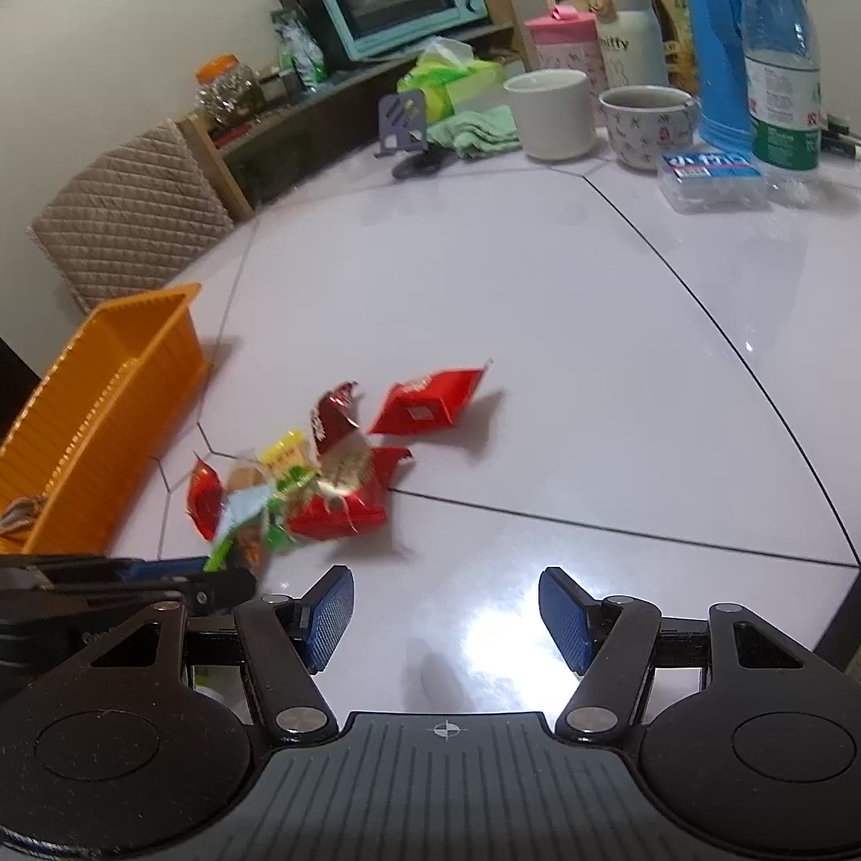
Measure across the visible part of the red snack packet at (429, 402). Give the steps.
Real size ≈ 2.8 cm
Endpoints: (424, 377), (436, 429)
Size in the image = √((436 − 424)² + (429 − 377)²) = 53 px
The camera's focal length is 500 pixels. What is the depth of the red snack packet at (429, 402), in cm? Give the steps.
Distance = focal length × real size ÷ size in the image = 500 × 2.8 ÷ 53 = 26.4 cm
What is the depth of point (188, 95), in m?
0.920
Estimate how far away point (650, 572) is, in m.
0.200
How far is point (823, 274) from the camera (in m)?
0.257
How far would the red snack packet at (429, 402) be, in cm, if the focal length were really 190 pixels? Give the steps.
Distance = focal length × real size ÷ size in the image = 190 × 2.8 ÷ 53 = 10.0 cm
